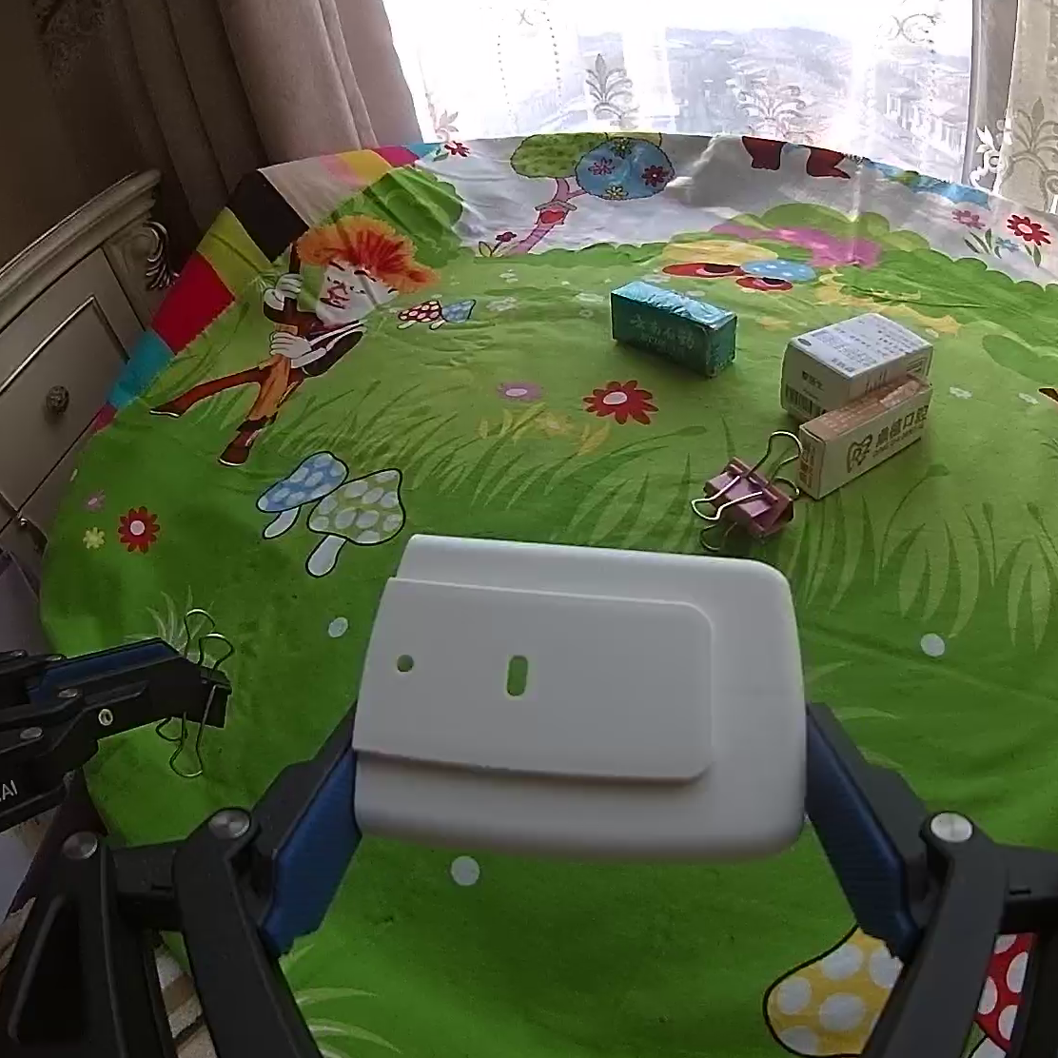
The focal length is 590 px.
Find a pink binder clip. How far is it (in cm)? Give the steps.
Location: (744, 498)
Edges: (730, 460), (774, 533)
Size in the image = √((774 - 730)² + (533 - 460)²) = 85 px
True size ≈ 3.4 cm
Depth = focal length · true size / size in the image = 590 · 3.4 / 85 = 23.6 cm
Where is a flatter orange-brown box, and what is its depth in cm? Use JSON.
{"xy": [871, 428], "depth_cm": 22.3}
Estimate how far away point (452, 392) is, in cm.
32.2
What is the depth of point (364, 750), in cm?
9.2
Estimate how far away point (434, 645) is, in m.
0.102
